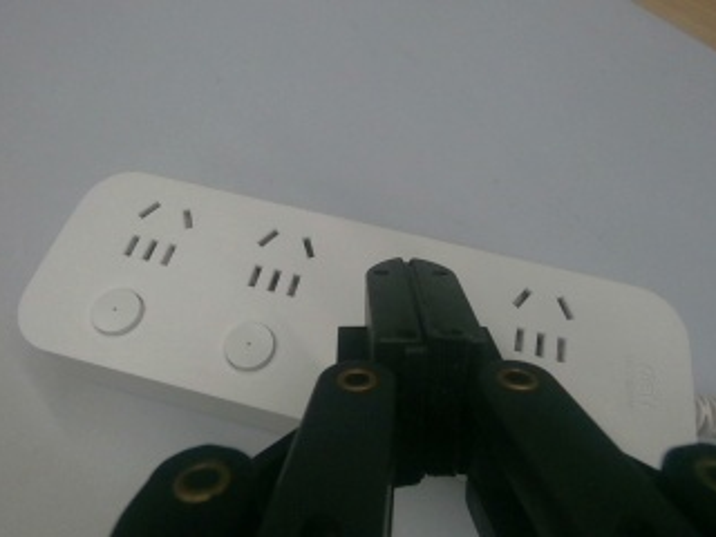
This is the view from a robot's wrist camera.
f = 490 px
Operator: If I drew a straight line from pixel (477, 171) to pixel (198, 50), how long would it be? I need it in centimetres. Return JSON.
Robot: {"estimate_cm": 15.3}
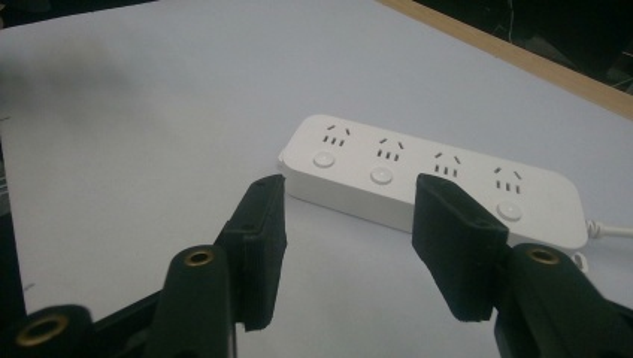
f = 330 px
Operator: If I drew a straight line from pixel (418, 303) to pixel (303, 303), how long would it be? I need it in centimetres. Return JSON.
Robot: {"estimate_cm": 7.0}
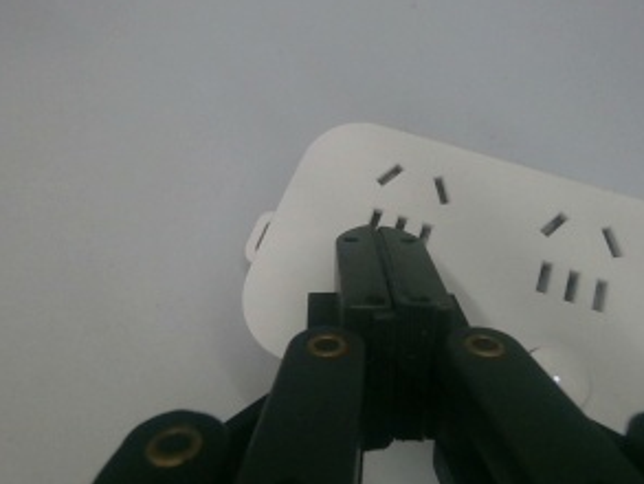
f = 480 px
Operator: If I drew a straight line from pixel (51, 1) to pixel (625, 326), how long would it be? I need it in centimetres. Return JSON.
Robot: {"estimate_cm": 23.9}
